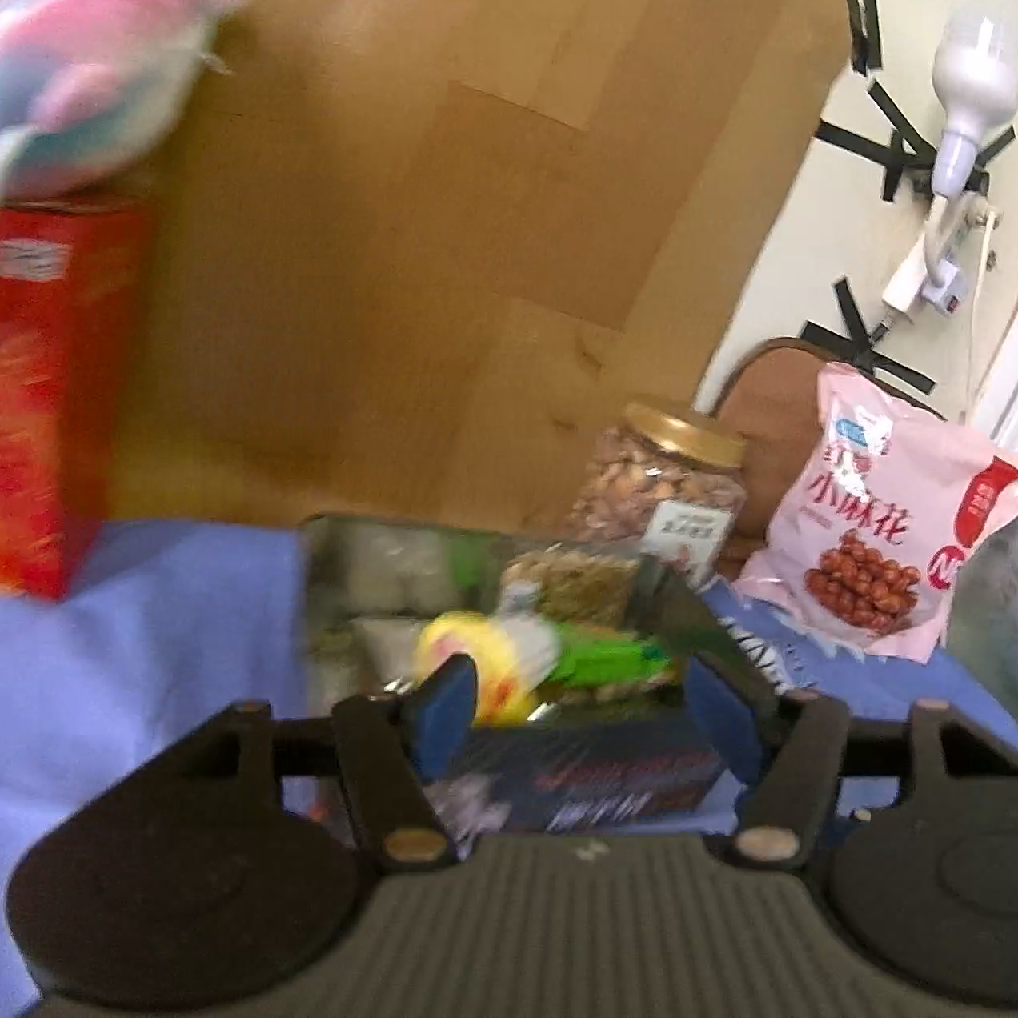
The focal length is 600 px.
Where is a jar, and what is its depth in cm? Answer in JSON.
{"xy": [663, 485], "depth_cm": 38.8}
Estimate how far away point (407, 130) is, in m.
0.279
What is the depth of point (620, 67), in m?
0.291
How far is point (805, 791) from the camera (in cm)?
6.7
